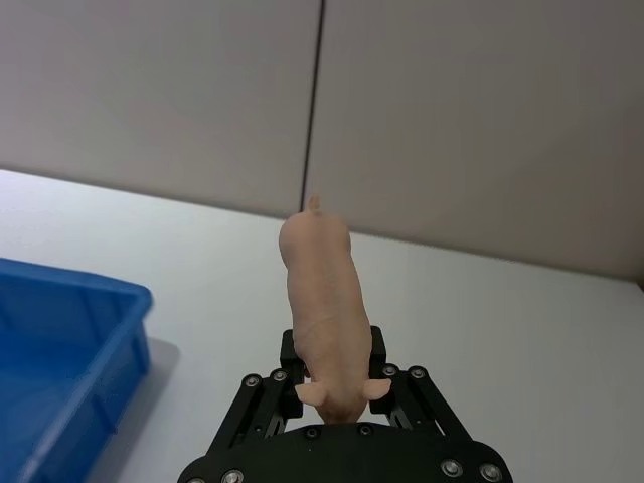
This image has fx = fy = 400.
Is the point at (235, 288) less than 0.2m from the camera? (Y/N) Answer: N
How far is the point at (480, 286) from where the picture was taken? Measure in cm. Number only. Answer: 43.5
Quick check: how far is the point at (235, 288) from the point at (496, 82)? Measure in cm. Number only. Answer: 32.0
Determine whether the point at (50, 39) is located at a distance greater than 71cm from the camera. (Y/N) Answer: N
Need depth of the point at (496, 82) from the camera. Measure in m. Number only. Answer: 0.374
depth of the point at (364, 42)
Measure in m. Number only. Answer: 0.374
